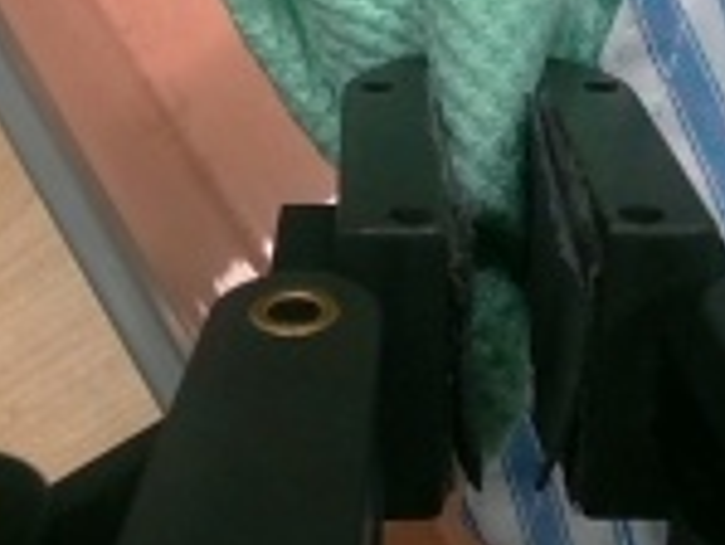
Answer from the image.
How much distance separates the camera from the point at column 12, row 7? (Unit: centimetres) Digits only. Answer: 14.7
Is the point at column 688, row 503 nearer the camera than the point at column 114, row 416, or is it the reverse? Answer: point at column 688, row 503
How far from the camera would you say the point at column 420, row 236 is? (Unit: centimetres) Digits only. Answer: 8.0
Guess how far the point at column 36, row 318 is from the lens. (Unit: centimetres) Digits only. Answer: 21.6
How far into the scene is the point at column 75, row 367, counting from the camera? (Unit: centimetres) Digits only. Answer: 21.3
